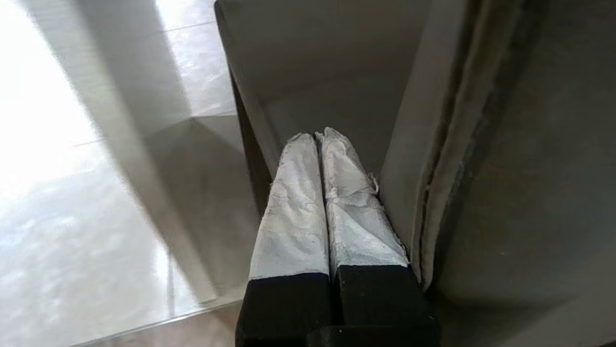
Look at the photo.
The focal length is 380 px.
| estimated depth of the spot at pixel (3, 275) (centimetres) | 82.0 |
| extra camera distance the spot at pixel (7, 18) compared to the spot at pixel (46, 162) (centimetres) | 57.9 |
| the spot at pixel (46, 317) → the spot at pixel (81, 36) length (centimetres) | 68.6 |
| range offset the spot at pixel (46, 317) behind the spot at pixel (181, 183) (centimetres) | 10.7 |
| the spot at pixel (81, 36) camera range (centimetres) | 35.3 |
